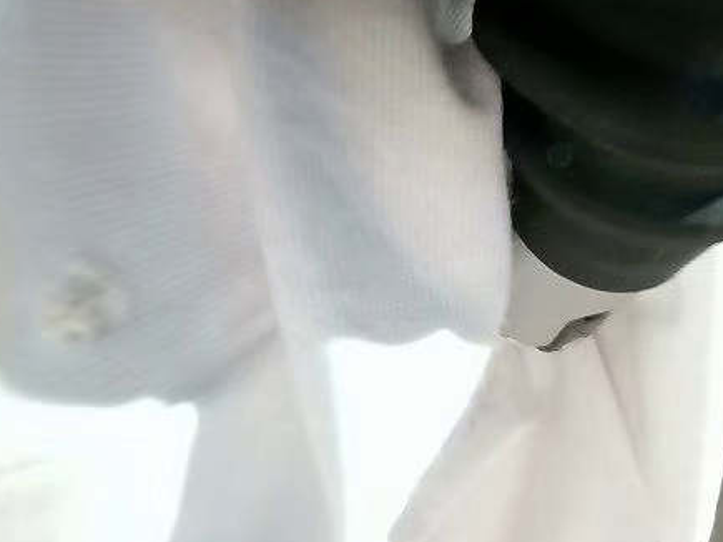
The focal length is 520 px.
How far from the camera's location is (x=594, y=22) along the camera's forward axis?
0.058 meters

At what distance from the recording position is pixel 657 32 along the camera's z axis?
2.13 inches

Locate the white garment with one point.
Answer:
(163, 255)

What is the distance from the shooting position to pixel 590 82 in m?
0.063

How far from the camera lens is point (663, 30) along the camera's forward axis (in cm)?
5.4

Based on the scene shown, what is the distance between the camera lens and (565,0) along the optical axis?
58mm
